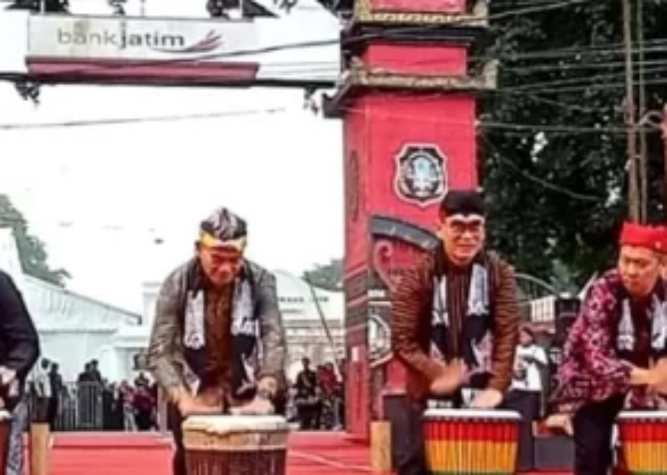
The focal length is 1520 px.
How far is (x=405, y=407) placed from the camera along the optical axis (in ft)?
19.4

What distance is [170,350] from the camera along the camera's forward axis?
572cm

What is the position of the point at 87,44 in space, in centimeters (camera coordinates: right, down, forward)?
(-263, -207, 1613)

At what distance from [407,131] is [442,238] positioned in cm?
993

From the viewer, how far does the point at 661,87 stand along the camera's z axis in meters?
23.3

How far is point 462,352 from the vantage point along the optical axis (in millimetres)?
5826

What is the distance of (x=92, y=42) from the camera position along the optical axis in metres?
16.1

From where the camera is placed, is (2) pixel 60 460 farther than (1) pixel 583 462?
Yes

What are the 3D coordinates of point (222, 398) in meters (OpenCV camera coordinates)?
(-0.42, 0.61, 5.77)

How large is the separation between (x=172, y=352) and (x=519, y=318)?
1.34m

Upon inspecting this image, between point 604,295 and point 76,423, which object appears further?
point 76,423

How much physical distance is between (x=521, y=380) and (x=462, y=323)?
24.7 ft

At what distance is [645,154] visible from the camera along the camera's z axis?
2257 centimetres

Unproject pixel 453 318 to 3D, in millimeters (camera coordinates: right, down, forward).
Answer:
(454, 309, 5836)

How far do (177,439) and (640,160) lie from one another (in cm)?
1708

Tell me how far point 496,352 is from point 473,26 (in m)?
10.6

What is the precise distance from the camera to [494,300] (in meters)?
5.83

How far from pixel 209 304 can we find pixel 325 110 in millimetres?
11559

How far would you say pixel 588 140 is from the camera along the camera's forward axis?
76.9 feet

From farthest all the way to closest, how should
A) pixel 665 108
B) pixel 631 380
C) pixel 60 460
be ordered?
pixel 665 108 → pixel 60 460 → pixel 631 380

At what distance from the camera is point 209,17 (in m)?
16.7

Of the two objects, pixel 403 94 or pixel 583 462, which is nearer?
pixel 583 462

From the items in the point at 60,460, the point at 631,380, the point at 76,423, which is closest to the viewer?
the point at 631,380
